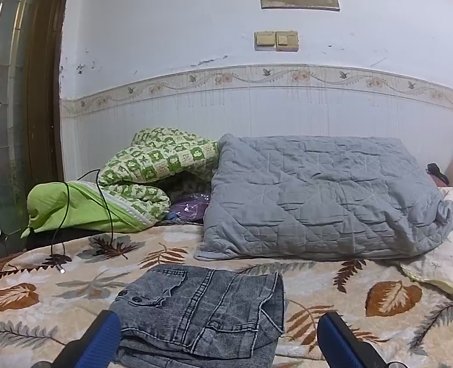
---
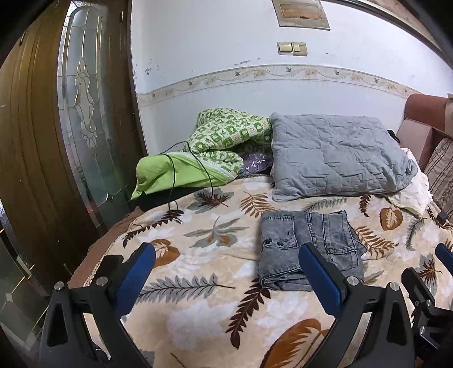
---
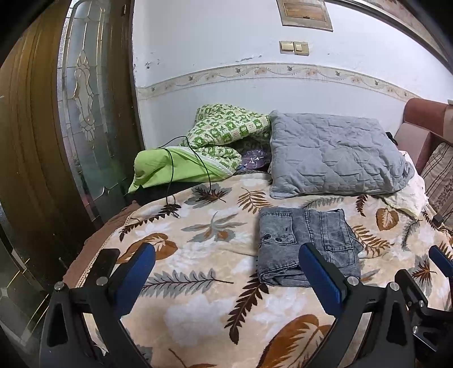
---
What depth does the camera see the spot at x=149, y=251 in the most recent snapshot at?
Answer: 10.1 centimetres
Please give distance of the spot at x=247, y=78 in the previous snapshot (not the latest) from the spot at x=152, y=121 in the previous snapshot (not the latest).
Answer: 72.1 centimetres
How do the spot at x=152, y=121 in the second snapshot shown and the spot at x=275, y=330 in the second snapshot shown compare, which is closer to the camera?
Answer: the spot at x=275, y=330 in the second snapshot shown
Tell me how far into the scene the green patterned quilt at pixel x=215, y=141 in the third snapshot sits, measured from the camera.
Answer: 67.5 centimetres
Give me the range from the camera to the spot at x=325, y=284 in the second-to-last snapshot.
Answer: 7.0 centimetres
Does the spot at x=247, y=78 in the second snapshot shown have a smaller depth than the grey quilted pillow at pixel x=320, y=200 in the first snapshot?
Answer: nope
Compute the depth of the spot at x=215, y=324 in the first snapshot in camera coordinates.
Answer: 29.3 centimetres
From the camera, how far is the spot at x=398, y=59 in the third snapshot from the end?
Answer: 86.4 centimetres
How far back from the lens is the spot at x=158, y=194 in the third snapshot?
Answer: 58.6 centimetres
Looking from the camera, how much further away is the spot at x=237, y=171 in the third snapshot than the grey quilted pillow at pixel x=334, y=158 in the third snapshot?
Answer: 21.7 centimetres
